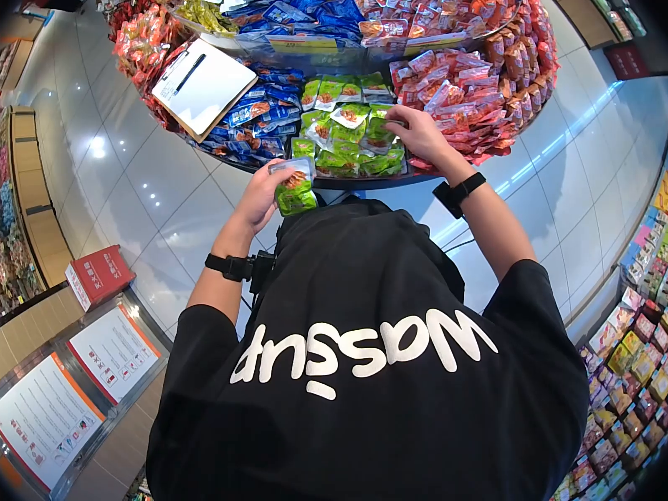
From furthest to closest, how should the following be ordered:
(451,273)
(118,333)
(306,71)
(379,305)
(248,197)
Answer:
(118,333) > (306,71) > (451,273) > (248,197) > (379,305)

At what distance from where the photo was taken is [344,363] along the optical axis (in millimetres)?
204

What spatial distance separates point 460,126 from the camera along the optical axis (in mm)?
496

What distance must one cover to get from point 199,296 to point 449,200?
17.45 inches

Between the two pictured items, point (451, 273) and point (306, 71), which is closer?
point (451, 273)

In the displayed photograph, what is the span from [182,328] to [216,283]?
92 mm

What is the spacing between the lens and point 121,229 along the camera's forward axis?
149.0 centimetres

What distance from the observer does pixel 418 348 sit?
202 mm

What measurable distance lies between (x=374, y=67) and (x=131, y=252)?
198.0 centimetres

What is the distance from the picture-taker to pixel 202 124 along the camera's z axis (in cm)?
52.2

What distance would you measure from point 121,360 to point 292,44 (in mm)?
1898

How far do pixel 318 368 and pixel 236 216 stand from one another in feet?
0.85

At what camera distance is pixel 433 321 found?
0.761 ft

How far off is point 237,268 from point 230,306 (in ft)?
0.20

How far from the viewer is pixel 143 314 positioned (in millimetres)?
1625

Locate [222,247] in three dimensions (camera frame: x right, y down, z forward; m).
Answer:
(-0.166, -0.004, 0.361)

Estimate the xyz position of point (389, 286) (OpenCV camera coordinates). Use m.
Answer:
(0.064, 0.042, 0.291)

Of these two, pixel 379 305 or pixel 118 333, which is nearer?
pixel 379 305

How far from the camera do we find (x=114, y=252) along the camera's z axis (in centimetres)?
142.3

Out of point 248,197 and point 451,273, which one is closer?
point 248,197

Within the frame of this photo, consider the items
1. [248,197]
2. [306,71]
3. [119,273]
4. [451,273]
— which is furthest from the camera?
[119,273]

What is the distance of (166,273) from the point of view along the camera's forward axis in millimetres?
1499

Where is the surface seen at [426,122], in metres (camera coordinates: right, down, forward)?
(0.159, -0.219, 0.381)
